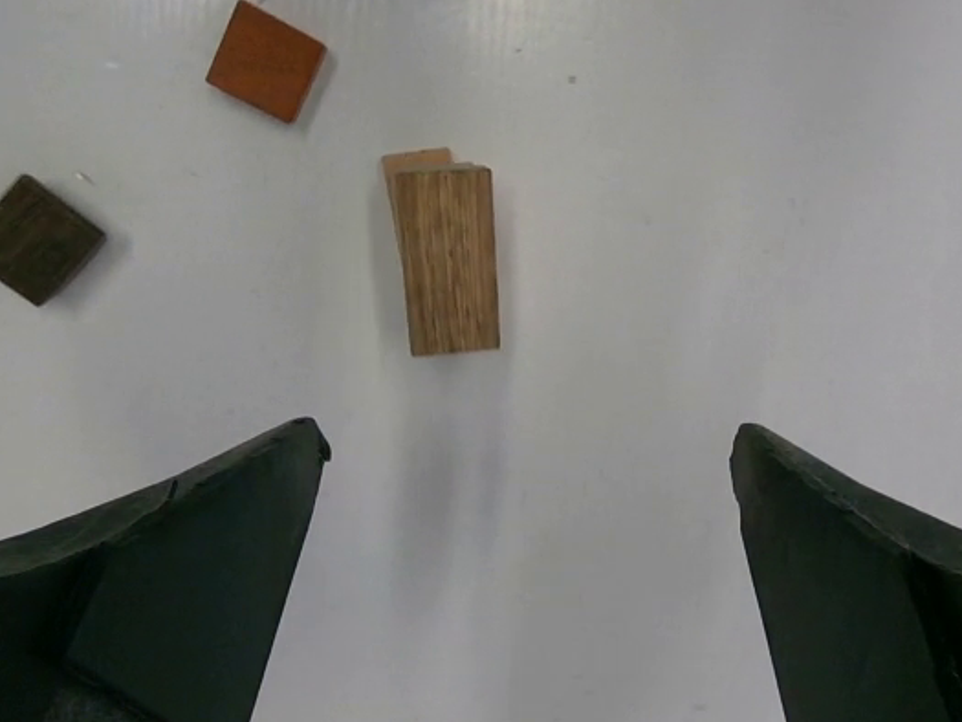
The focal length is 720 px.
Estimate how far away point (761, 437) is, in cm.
13.3
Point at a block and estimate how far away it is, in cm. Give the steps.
Pixel: (32, 242)
Edge pixels: (2, 282), (64, 202)
Size in pixels = √((64 − 2)² + (282 − 202)²) = 101 px
Real size ≈ 3.5 cm
Distance from the camera = focal length × real size / size in pixels = 720 × 3.5 / 101 = 25.0 cm
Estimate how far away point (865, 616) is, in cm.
8.6
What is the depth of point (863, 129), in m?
0.306
